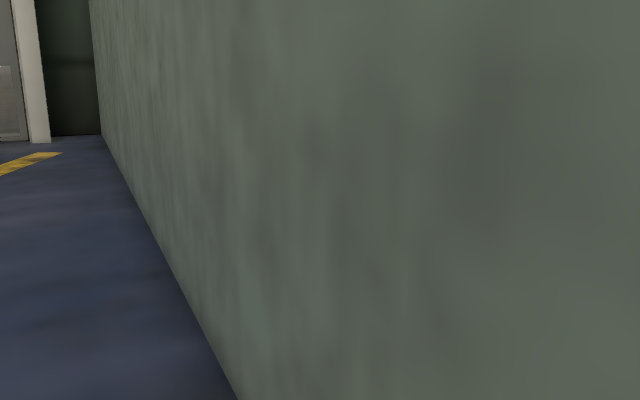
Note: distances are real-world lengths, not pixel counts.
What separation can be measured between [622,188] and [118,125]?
115.7 cm

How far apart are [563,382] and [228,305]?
32.0 centimetres

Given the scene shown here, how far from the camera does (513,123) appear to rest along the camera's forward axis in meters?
0.131

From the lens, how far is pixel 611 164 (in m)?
0.108

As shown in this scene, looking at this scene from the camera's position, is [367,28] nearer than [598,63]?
No

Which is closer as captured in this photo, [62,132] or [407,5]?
[407,5]

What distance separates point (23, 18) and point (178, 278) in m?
1.238

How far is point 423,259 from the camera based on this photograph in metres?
0.171

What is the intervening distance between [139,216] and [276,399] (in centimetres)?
62.8

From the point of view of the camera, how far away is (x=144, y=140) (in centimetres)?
77.4

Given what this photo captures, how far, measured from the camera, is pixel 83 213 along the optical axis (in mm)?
899

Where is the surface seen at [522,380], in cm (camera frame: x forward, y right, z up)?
(13.7, 5.2, -4.6)

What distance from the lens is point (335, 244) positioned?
0.229 metres

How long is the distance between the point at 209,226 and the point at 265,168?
0.534ft

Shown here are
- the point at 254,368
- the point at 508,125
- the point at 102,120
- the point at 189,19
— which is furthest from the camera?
the point at 102,120

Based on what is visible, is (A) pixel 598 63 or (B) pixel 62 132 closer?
(A) pixel 598 63

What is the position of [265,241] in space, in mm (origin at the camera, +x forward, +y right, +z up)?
(316, -32, -25)

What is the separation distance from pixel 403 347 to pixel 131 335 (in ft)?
1.301

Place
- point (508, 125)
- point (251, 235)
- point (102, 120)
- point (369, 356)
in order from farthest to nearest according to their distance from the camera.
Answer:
point (102, 120), point (251, 235), point (369, 356), point (508, 125)

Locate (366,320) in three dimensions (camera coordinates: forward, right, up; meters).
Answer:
(0.211, 0.018, -0.048)

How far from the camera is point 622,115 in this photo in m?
0.105

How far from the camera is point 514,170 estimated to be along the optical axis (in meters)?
0.132

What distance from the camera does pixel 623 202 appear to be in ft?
0.350
